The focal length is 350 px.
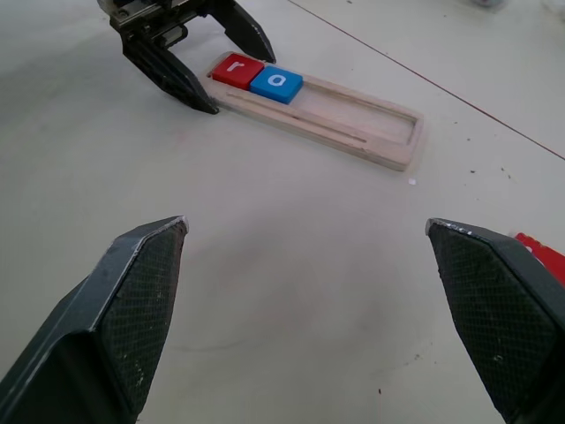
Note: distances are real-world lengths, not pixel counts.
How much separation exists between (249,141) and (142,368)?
0.18m

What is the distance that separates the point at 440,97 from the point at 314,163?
0.391 feet

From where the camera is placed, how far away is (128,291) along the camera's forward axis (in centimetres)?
6.4

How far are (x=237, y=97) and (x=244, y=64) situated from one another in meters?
0.04

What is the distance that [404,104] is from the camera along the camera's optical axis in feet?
0.83

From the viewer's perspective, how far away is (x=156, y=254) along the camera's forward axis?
0.256 ft

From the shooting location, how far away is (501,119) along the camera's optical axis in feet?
0.81

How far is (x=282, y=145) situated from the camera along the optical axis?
0.756ft

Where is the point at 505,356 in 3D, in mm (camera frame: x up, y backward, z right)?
(-28, -67, 44)

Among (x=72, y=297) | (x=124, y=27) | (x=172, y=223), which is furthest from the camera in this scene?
(x=124, y=27)

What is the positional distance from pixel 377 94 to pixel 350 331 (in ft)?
0.60

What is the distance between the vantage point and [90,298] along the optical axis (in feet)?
0.20

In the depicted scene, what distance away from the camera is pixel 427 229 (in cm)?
10.5

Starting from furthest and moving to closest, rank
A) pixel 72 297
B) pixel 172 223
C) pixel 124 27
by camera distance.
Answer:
pixel 124 27 → pixel 172 223 → pixel 72 297

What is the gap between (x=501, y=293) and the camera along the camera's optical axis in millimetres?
68

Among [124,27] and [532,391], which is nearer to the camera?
[532,391]

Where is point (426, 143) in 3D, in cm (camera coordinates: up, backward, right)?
(4.5, -23.1, 9.9)

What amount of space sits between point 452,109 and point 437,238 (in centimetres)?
19.2

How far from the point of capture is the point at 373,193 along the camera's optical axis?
8.10 inches

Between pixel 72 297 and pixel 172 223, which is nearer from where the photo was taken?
pixel 72 297

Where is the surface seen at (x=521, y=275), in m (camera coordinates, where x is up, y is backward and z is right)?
(-0.012, -0.065, 0.046)

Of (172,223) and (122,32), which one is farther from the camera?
(122,32)

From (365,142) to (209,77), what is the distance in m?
0.13
